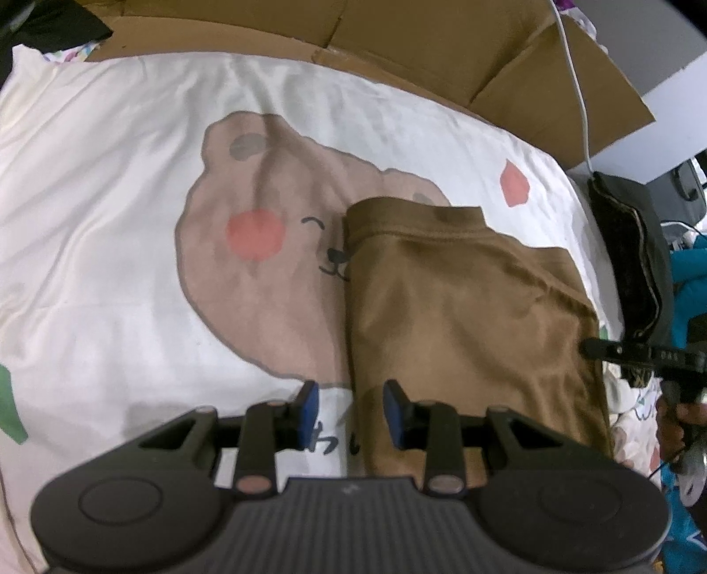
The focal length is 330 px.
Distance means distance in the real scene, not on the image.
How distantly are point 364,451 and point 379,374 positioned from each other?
0.042 m

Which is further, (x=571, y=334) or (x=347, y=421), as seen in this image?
(x=571, y=334)

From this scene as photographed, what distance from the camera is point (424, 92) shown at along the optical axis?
321 mm

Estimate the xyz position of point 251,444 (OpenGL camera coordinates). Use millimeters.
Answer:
(-25, -33, -72)

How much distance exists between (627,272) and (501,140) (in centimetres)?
24.5

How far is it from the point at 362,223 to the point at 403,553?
17.4 centimetres

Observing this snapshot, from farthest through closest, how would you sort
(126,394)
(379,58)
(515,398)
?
1. (379,58)
2. (515,398)
3. (126,394)

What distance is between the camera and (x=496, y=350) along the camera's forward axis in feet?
0.668

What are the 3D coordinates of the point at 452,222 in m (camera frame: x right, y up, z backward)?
(0.064, 0.057, -0.196)

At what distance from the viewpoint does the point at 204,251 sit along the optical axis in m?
0.165

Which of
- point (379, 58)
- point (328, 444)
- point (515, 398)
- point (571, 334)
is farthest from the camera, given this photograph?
point (379, 58)

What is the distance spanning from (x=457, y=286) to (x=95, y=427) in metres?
0.231

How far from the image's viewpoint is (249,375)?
0.160 m

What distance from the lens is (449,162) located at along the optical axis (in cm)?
26.7

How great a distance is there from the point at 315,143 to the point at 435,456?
0.710 feet

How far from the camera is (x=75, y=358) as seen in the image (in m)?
0.121

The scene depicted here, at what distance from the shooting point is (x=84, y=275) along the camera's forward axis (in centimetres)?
13.2

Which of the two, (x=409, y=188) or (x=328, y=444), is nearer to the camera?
(x=328, y=444)

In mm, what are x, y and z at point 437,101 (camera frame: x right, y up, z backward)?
(104, 254, -324)

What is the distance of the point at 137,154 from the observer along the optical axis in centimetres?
16.0

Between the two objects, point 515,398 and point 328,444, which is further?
point 515,398

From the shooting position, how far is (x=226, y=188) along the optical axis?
177mm

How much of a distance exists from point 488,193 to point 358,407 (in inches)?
9.31
